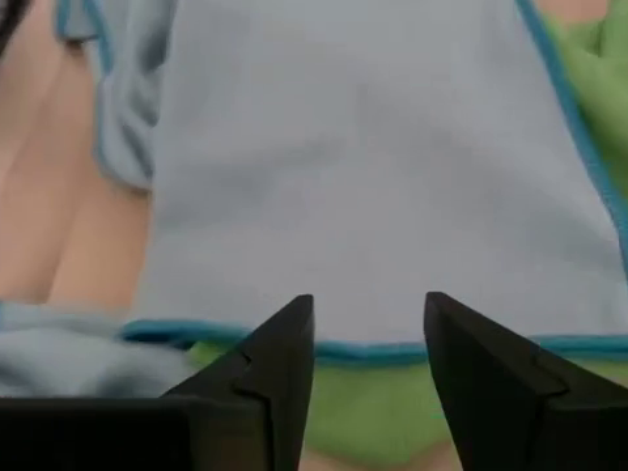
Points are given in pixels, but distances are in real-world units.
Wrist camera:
1. How distant is the spot at pixel (471, 90) from the spot at pixel (182, 124)?
15 centimetres
2. Compute the depth of the spot at pixel (471, 90) in camera coordinates.
21 centimetres
3. Measure the straight-line distance from the spot at pixel (372, 30) to the spot at pixel (8, 119).
22 centimetres
